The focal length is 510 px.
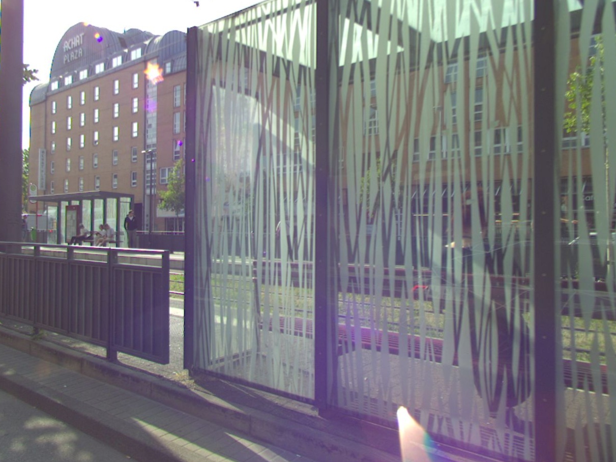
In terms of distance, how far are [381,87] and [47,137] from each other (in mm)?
75308

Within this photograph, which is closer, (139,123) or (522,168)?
(522,168)

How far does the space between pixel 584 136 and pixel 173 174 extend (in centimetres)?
5178

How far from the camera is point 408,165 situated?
9.24 ft

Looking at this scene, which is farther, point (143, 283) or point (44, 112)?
point (44, 112)

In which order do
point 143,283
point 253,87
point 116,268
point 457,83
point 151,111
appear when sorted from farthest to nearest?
point 151,111 → point 116,268 → point 143,283 → point 253,87 → point 457,83

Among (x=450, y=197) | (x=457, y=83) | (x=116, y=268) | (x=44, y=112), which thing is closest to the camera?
(x=457, y=83)

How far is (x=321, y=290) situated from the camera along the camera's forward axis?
1225cm

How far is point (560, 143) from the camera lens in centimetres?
240

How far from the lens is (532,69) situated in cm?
250

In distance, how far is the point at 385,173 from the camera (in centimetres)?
293

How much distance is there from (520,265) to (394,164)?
0.78 m

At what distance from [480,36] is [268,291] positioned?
978 centimetres

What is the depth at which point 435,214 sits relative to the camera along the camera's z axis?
9.42 feet

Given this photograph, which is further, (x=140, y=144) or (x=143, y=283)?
(x=140, y=144)

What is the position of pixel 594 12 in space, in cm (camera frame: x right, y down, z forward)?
(123, -92, 238)

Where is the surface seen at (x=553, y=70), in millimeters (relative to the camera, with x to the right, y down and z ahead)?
(1077, -699, 2425)

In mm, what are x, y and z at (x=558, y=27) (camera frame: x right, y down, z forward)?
(1107, -890, 2441)

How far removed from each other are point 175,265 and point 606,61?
1582 centimetres

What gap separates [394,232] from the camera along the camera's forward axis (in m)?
2.90

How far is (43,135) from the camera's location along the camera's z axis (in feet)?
223

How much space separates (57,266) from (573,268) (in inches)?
166

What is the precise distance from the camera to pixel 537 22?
2459mm
